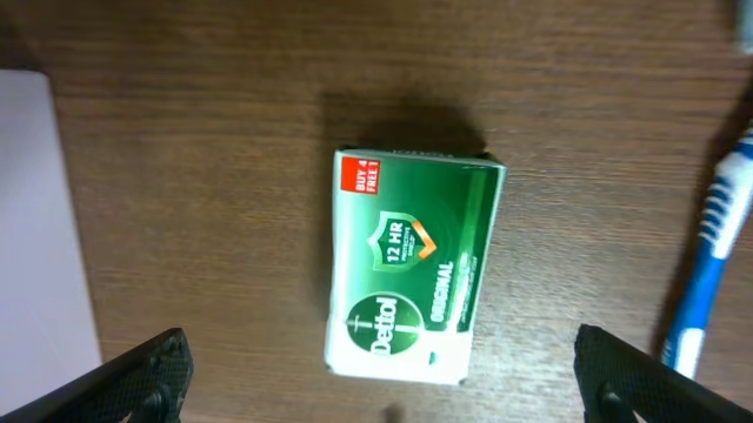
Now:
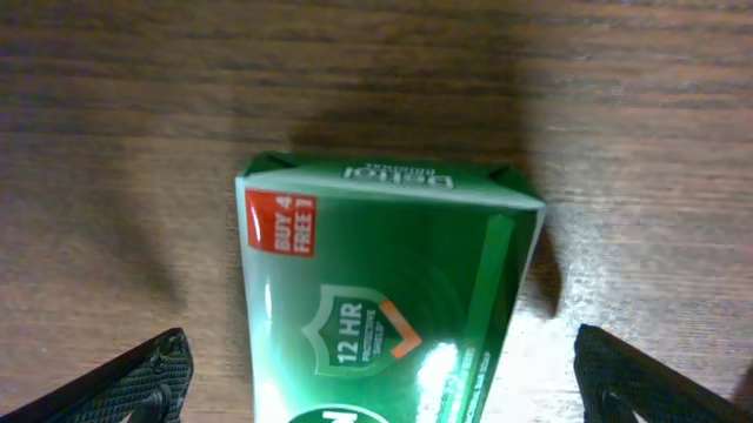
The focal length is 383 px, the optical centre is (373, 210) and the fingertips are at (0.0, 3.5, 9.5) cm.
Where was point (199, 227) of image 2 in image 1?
[295, 193]
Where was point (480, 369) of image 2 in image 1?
[471, 268]
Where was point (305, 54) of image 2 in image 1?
[367, 88]
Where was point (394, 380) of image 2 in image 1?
[420, 274]
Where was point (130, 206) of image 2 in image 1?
[255, 179]
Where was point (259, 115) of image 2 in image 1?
[338, 124]
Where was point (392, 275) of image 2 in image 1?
[420, 206]
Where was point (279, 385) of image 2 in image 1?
[350, 279]
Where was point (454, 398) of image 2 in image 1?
[456, 288]
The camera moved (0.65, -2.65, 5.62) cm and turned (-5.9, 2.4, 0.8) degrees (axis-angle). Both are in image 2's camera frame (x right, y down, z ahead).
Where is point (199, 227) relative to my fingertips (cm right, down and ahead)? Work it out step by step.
In image 1: (295, 193)
Lens distortion: small
Without the rotation = (295, 193) rotated by (5.9, -2.4, -0.8) degrees = (277, 154)
Parallax in x = 277 - 199 = 78 px
Pixels from centre = 277 - 373 = -96 px
Depth = (focal length * move right - pixels from centre * move ahead) / parallax = (383 * 0.65 - (-96) * 5.62) / 78 = (248.95 - (-539.52)) / 78 = 788.47 / 78 = 10.1 cm
Right of the camera = (x - centre x) * depth / focal length = (199 - 373) * 10.1 / 383 = -4.6 cm
Down from the camera = (y - centre y) * depth / focal length = (227 - 210) * 10.1 / 383 = 0.4 cm
From the fingertips = (right, down, depth) - fingertips = (-4.6, 0.4, 10.1) - (0.0, 3.5, 9.5) = (-4.6, -3.1, 0.6) cm
Is that point where the fingertips would close? no
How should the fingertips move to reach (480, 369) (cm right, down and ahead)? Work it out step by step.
In image 1: (471, 268)
Lens distortion: small
Without the rotation = (471, 268) rotated by (5.9, -2.4, -0.8) degrees = (454, 227)
Parallax in y = 227 - 369 = -142 px
Pixels from centre = 227 - 210 = 17 px
Depth = (focal length * move down - pixels from centre * move ahead) / parallax = (383 * (-2.65) - 17 * 5.62) / (-142) = (-1014.95 - 95.54) / (-142) = -1110.49 / (-142) = 7.8 cm
Right of the camera = (x - centre x) * depth / focal length = (480 - 373) * 7.8 / 383 = 2.2 cm
Down from the camera = (y - centre y) * depth / focal length = (369 - 210) * 7.8 / 383 = 3.2 cm
From the fingertips = (right, down, depth) - fingertips = (2.2, 3.2, 7.8) - (0.0, 3.5, 9.5) = (2.2, -0.3, -1.7) cm
Is that point where the fingertips would close? maybe
